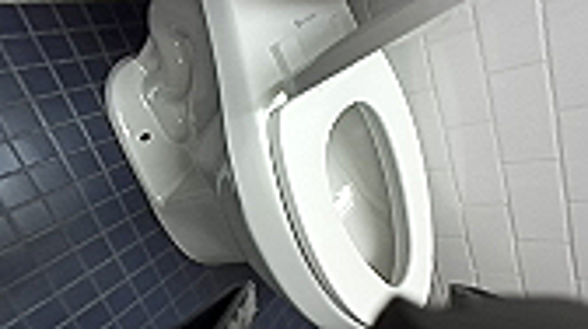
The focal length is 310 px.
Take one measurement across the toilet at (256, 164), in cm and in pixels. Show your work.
Actual size ≈ 51.8 cm
Opposite edges: (131, 164), (421, 164)
Apparent size = 421 - 131 = 290 px
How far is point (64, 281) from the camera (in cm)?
51.4
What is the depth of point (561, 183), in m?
0.507
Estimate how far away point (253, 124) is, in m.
0.319
